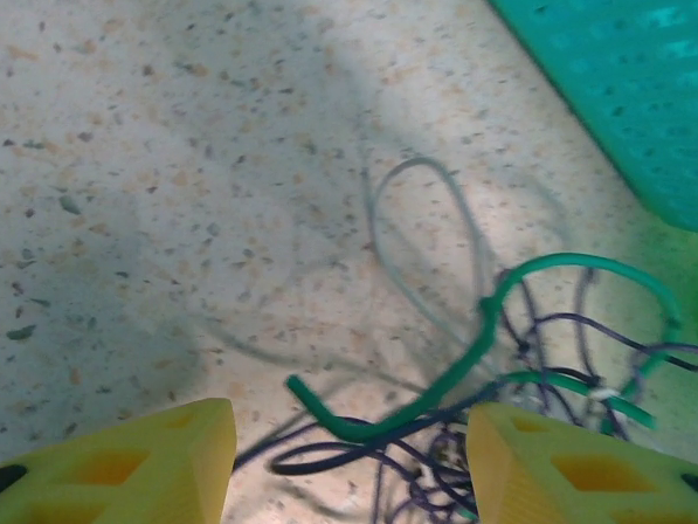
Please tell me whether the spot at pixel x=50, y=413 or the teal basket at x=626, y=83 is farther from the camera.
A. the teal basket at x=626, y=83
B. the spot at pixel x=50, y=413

A.

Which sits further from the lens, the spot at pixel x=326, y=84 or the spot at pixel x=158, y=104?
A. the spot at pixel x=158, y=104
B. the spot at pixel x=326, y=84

B.

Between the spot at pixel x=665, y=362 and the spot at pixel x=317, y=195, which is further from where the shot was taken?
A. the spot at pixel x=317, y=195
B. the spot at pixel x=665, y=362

B.

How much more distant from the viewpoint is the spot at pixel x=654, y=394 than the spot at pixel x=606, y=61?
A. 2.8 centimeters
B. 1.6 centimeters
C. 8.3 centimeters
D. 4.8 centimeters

C.

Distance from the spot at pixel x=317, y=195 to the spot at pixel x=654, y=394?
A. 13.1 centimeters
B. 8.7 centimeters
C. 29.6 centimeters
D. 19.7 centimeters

D.

